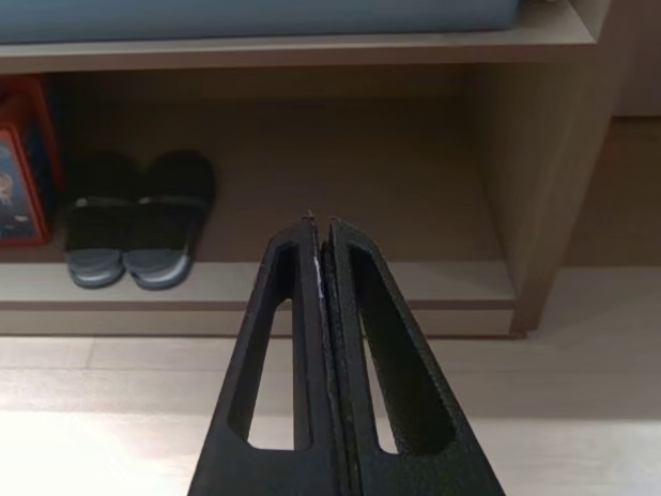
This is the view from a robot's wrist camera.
the slipper at (178,182) width estimate - 9.7 centimetres
